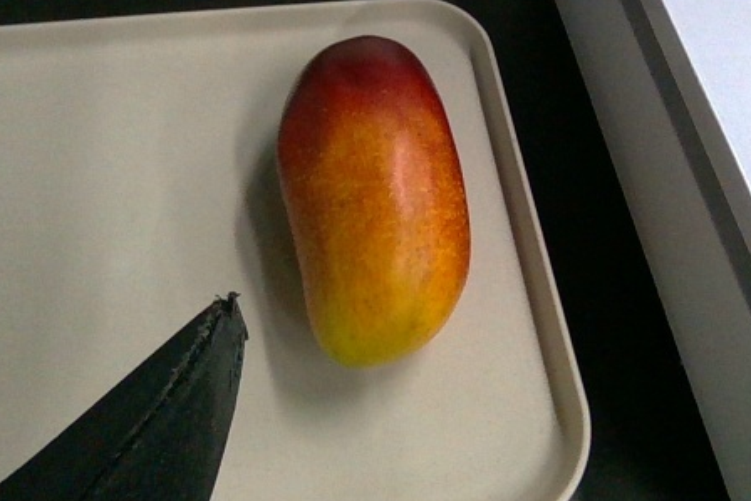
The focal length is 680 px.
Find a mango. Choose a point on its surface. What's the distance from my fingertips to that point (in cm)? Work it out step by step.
Where the fingertips would meet: at (511, 306), depth ≈ 10.0 cm
Mango: at (366, 154), depth ≈ 21.0 cm
Forward = object depth - fingertip depth = 21.0 - 10.0 = 11.0 cm
Right of the fingertips ≈ -3.6 cm
Down from the fingertips ≈ -2.2 cm
Total distance = sqrt(forward^2 + right^2 + down^2) = sqrt(11.0^2 + (-3.6)^2 + (-2.2)^2) = 11.8 cm
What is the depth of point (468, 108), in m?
0.29
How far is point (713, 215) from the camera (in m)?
0.18
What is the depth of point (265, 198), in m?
0.26
